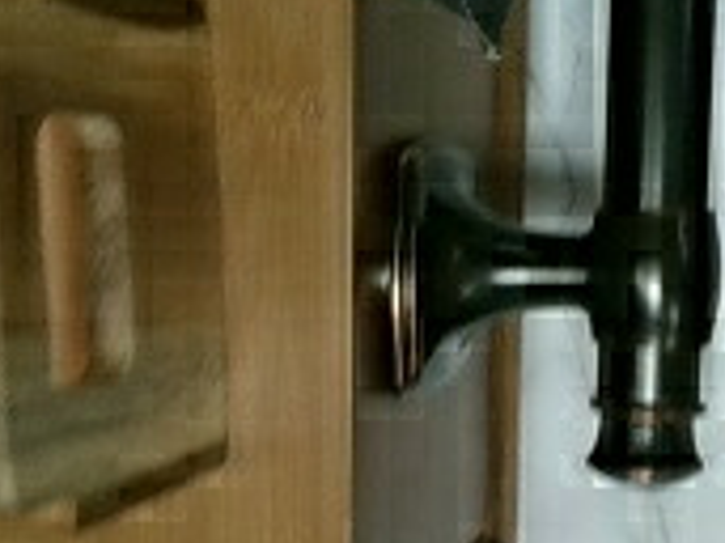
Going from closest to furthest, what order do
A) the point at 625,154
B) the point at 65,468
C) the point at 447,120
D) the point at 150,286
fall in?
the point at 65,468, the point at 150,286, the point at 625,154, the point at 447,120

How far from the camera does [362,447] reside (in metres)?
0.241

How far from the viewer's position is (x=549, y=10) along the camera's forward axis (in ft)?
1.115

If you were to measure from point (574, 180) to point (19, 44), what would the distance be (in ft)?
0.604

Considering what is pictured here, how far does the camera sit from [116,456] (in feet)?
0.697

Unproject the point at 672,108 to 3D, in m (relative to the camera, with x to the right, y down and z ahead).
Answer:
(0.060, -0.032, 0.251)

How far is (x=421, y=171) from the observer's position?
26.1 centimetres

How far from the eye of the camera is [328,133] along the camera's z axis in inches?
9.09

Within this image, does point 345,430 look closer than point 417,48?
Yes

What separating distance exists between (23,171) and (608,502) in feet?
0.673

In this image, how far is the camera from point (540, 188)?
345 millimetres

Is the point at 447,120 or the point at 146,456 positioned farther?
the point at 447,120

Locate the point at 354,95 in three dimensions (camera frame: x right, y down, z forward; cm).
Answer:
(-0.1, -3.0, 23.0)

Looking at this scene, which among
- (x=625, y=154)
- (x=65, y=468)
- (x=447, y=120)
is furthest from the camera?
(x=447, y=120)

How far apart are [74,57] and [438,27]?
9.6 centimetres

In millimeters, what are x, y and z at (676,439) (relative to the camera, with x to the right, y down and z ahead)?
(63, 34, 257)

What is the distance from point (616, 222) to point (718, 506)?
0.114 m

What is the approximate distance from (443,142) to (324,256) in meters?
0.054

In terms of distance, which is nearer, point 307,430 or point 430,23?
point 307,430

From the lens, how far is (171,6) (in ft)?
0.774

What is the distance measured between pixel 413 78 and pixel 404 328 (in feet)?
0.162

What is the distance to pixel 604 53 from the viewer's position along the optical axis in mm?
337

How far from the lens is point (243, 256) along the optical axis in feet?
0.784
